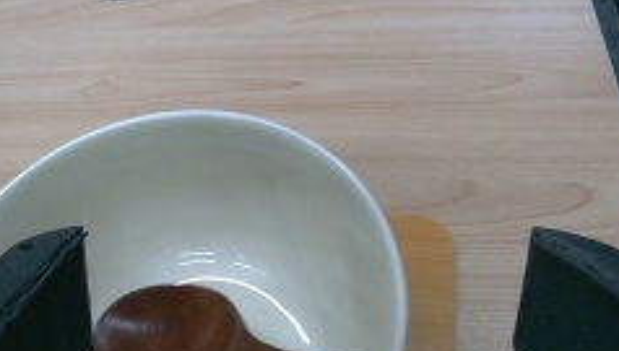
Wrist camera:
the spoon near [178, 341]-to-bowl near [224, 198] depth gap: 4 centimetres
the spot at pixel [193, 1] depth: 32 centimetres
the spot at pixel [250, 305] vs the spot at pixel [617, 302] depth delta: 11 centimetres
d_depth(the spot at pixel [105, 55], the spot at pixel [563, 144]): 6 centimetres
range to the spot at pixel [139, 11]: 32 centimetres
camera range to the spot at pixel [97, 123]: 27 centimetres
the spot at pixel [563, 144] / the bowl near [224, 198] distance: 14 centimetres
